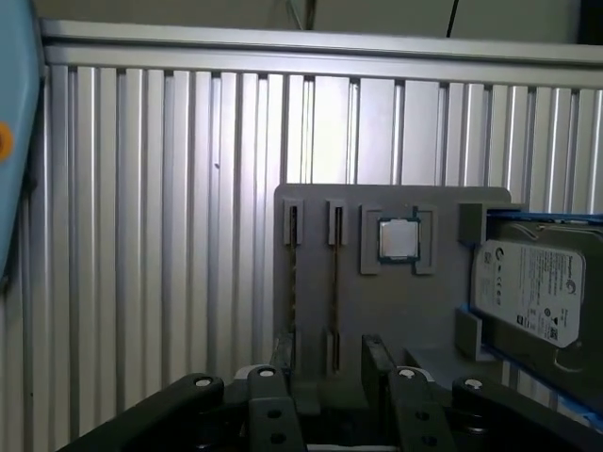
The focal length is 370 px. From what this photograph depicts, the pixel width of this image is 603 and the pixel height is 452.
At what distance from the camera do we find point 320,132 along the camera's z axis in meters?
0.320

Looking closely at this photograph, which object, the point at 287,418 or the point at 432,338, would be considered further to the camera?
the point at 432,338

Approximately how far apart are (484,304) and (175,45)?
13.15 inches

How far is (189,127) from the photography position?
317 mm

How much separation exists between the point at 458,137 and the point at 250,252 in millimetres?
208

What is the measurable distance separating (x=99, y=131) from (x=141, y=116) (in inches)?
1.50

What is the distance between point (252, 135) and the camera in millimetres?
318

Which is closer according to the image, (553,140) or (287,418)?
(287,418)

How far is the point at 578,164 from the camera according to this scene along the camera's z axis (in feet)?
1.085

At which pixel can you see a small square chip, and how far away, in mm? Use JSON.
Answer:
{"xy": [399, 239], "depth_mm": 309}

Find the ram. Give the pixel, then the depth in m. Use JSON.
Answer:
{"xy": [337, 282], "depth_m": 0.317}

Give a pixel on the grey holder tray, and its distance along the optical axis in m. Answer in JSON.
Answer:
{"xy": [396, 311], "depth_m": 0.324}

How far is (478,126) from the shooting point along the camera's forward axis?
0.325 m

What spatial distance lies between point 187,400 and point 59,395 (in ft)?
1.022

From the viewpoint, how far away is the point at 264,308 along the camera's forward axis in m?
0.326

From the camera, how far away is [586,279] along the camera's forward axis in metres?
0.201

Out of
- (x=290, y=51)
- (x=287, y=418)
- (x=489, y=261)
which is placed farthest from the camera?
(x=290, y=51)

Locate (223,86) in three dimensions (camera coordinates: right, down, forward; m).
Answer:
(-0.067, -0.123, 0.315)

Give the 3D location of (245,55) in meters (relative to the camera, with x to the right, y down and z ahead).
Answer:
(-0.048, -0.149, 0.315)

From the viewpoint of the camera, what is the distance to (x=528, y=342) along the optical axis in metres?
0.247
